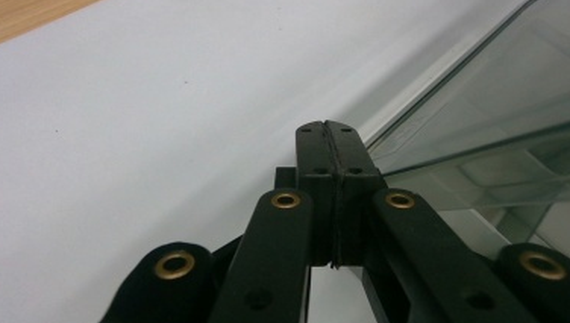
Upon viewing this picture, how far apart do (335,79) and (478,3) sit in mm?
161

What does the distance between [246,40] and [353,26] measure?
0.269 feet

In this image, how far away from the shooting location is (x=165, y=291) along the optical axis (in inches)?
2.16

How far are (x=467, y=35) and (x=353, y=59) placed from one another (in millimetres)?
103

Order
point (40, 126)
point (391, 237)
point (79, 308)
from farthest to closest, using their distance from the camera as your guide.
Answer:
point (40, 126) > point (79, 308) > point (391, 237)

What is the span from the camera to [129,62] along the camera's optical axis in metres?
0.214

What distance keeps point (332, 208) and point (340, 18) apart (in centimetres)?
20.5

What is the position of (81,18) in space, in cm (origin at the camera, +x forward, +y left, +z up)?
(22.7, 13.7, 9.6)

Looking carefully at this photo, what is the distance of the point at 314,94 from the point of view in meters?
0.215

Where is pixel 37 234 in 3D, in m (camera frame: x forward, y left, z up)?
(0.164, 0.120, -0.035)

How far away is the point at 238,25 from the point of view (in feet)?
0.776

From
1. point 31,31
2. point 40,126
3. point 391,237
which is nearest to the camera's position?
point 391,237

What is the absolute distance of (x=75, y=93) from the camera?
0.201 meters

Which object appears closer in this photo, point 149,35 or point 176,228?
point 176,228

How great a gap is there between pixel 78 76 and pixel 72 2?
9.1 cm

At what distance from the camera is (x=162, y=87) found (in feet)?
0.683

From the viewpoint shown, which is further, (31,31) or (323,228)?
(31,31)

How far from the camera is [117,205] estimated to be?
0.174 meters

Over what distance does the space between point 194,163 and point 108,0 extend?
0.472ft

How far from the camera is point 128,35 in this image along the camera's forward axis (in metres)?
0.224

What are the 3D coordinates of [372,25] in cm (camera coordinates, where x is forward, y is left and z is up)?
(24.9, -6.7, 10.4)

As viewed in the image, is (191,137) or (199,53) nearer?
(191,137)

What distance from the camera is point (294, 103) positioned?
211 mm
